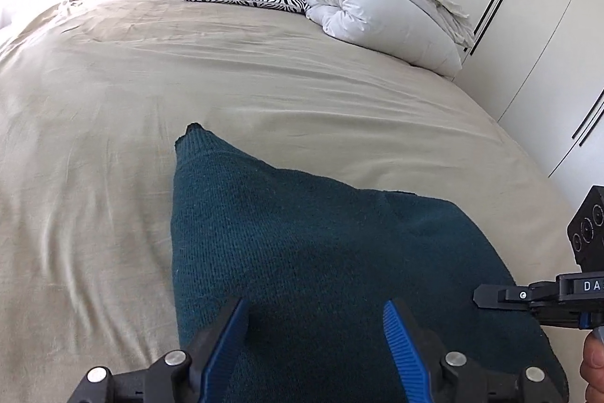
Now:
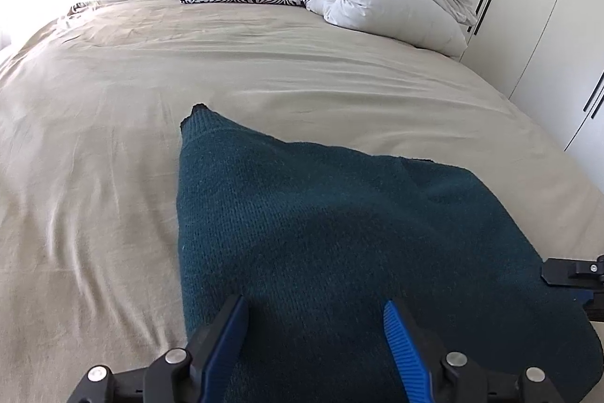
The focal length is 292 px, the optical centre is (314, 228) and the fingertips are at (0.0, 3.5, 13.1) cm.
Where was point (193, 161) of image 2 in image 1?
[187, 183]
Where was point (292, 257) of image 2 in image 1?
[283, 285]
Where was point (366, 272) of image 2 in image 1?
[351, 302]
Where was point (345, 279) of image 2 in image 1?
[332, 308]
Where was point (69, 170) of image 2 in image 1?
[64, 178]
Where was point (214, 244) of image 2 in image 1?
[207, 269]
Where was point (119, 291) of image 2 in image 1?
[113, 310]
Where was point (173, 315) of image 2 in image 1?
[166, 337]
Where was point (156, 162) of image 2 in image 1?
[151, 179]
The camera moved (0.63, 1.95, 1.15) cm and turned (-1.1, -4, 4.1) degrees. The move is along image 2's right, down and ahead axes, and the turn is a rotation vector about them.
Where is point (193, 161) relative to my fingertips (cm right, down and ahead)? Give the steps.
In image 1: (187, 183)
Lens distortion: too large to triangulate
Depth ≈ 18.5 cm
Right of the camera ≈ -8.3 cm
Down from the camera ≈ -4.6 cm
Offset = (right, down, depth) − fingertips = (-8.3, -4.6, 18.5) − (0.0, 3.5, 13.1) = (-8.3, -8.1, 5.4) cm
Between the fingers? no
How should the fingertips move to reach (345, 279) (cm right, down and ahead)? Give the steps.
In image 1: (332, 308)
Lens distortion: too large to triangulate
Depth ≈ 13.7 cm
Right of the camera = (x − centre x) × depth ÷ focal length = (345 − 314) × 13.7 ÷ 292 = 1.5 cm
Down from the camera = (y − centre y) × depth ÷ focal length = (279 − 228) × 13.7 ÷ 292 = 2.4 cm
Offset = (right, down, depth) − fingertips = (1.5, 2.4, 13.7) − (0.0, 3.5, 13.1) = (1.5, -1.1, 0.6) cm
Between the fingers? maybe
